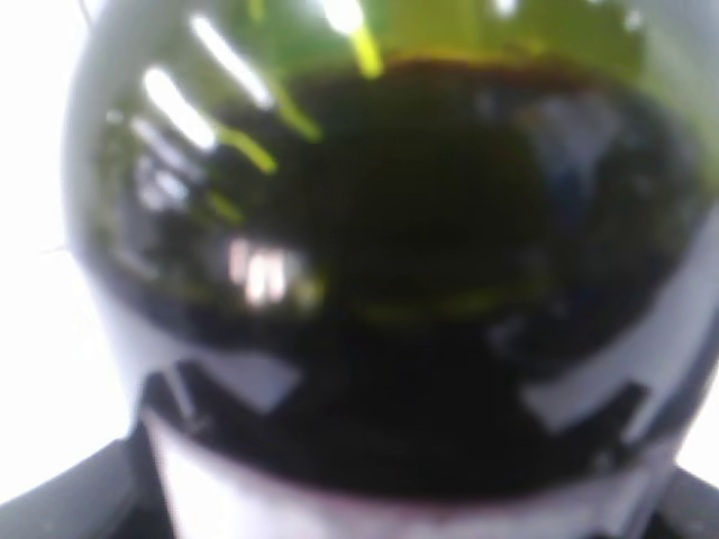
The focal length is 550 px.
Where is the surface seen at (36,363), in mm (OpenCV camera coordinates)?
(-161, 54, 275)

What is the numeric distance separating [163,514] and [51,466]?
17.8cm

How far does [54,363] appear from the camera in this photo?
0.272m

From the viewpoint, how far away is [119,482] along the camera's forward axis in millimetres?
73

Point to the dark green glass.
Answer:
(382, 258)

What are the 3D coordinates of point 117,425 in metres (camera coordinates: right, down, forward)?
(-0.102, 0.071, 0.230)

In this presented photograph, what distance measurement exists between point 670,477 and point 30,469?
0.756 ft

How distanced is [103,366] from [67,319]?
54 millimetres

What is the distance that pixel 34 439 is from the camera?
9.13 inches

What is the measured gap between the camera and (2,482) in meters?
0.217

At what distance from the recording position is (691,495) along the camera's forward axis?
0.071 m

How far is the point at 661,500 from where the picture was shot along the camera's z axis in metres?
0.070

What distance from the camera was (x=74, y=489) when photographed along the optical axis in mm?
72

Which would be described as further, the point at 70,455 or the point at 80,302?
the point at 80,302

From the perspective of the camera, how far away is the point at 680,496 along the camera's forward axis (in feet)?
0.231
